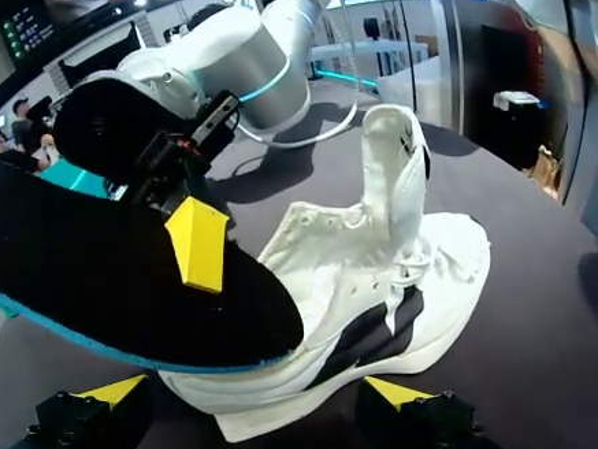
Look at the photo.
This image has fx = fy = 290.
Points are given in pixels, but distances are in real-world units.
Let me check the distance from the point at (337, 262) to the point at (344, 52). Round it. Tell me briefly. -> Somewhere around 226 centimetres.
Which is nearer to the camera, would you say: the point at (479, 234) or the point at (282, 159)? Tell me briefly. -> The point at (479, 234) is in front.
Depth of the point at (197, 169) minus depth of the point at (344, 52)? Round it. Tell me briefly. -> Looks like -180 centimetres.
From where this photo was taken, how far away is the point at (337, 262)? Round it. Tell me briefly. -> Roughly 20 centimetres from the viewpoint.
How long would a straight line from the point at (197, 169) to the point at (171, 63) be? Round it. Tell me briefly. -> It's about 17 centimetres.
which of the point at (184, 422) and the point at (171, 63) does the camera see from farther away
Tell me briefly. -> Looks like the point at (171, 63).
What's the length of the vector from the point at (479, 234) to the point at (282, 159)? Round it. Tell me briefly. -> Roughly 37 centimetres in a straight line.
